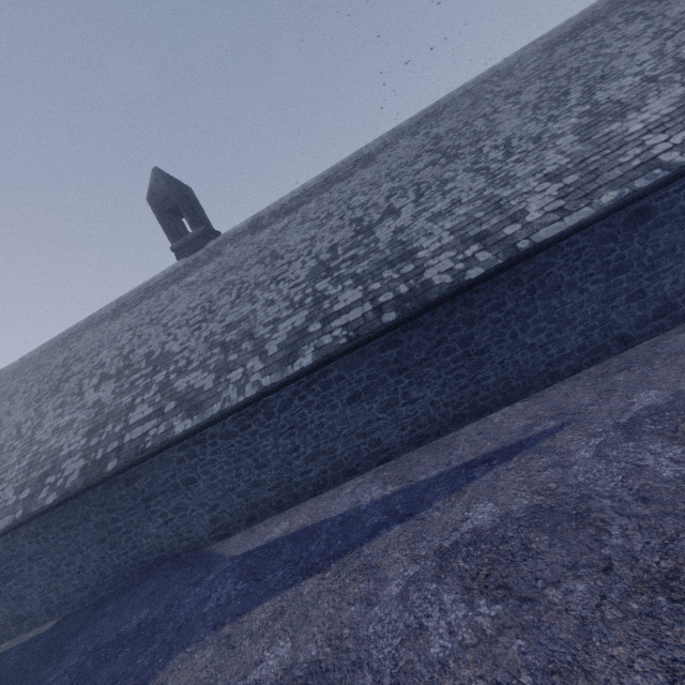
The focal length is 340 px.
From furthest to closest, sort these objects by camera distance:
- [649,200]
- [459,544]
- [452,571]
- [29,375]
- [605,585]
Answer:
1. [29,375]
2. [649,200]
3. [459,544]
4. [452,571]
5. [605,585]

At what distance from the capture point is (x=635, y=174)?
7.06m

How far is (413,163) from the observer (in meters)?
11.3

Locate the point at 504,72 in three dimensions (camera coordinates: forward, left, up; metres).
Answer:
(12.33, -5.84, 9.73)

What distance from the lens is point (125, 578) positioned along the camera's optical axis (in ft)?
29.9

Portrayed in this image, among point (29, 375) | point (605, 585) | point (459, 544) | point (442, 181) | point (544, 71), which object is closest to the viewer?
point (605, 585)

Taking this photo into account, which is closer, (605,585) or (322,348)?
(605,585)

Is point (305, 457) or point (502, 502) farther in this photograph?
point (305, 457)

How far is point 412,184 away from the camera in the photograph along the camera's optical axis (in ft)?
34.5

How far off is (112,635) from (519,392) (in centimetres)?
996

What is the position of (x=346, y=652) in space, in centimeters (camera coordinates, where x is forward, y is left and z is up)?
(397, -4, -360)

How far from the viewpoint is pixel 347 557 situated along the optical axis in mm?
5574

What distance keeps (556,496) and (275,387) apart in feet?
18.5

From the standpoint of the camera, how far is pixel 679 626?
8.87 feet

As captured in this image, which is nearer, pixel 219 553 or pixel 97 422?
pixel 219 553

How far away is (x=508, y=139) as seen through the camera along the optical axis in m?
9.62

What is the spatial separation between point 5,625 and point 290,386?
1087 centimetres

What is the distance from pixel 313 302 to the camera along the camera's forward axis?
30.0ft

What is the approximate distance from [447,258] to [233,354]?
603cm

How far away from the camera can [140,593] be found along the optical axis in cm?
822

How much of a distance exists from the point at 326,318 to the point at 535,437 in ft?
16.6

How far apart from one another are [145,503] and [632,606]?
975 centimetres

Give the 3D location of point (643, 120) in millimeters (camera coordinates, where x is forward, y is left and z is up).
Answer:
(7855, -6910, 5094)
